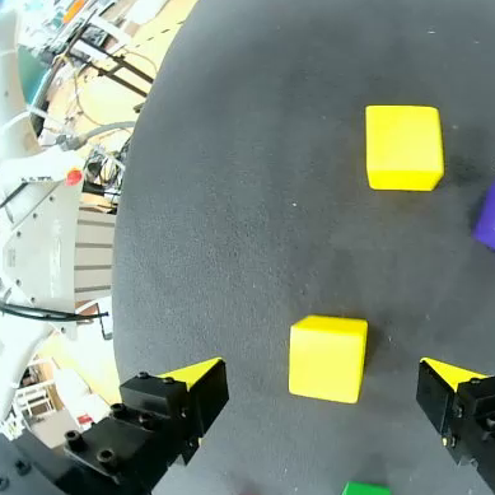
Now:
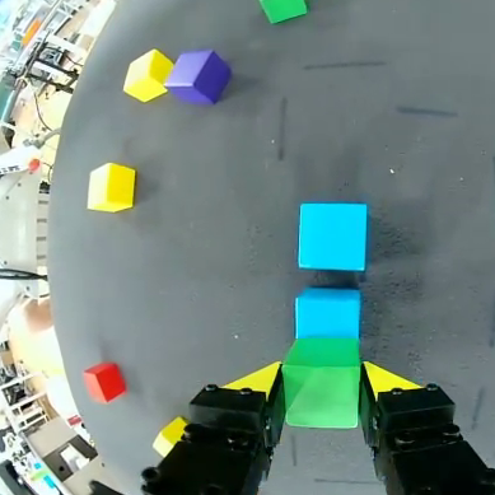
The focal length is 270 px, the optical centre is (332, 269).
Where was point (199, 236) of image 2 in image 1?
hidden
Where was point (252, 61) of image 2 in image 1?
out of view
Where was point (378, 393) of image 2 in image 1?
on the gripper
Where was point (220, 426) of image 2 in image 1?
on the gripper
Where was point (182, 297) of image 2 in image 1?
[426, 474]
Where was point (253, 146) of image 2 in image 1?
out of view
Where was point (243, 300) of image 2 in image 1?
hidden
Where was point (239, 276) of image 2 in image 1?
out of view
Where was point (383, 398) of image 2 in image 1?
on the gripper
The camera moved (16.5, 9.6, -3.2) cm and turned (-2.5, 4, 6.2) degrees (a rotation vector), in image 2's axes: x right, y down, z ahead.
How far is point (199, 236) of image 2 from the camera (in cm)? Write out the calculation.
In image 1: hidden, so can't triangulate
Depth: about 15.8 cm
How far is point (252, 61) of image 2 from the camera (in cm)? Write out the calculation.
In image 1: out of view, so can't triangulate
Depth: about 14.3 cm
